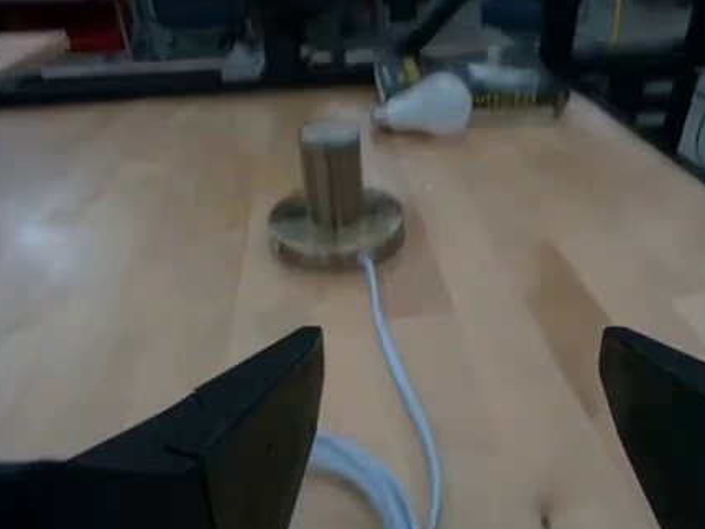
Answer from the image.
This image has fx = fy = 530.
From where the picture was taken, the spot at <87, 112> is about 627mm away.
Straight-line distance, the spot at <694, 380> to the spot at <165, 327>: 280mm.
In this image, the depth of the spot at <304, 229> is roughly 358mm.
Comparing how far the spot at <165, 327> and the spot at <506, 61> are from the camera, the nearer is the spot at <165, 327>.
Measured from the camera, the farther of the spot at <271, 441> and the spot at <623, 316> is the spot at <623, 316>.
